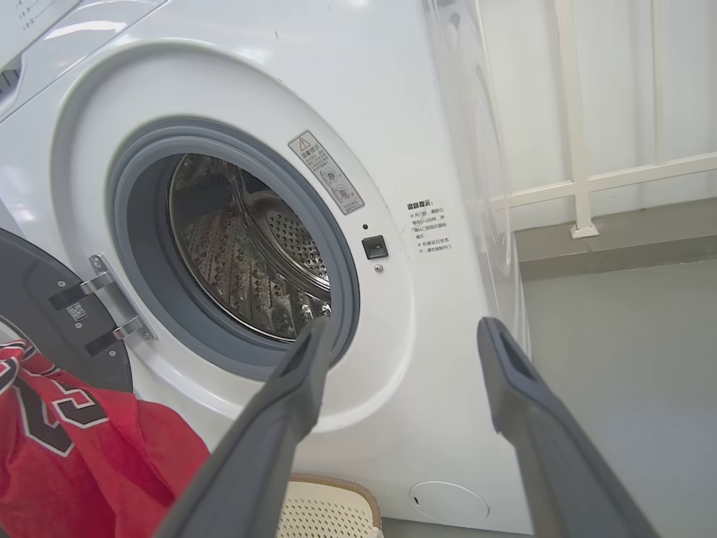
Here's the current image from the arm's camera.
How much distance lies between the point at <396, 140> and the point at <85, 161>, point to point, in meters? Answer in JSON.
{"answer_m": 0.345}

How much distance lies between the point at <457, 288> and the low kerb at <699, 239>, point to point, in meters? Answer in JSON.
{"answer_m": 0.787}

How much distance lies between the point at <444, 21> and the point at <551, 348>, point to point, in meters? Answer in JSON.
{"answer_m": 0.644}

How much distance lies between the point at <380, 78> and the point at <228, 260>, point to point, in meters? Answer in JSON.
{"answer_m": 0.509}

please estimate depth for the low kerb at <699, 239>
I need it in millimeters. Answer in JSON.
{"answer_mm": 717}

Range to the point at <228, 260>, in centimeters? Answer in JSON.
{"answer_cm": 67.3}

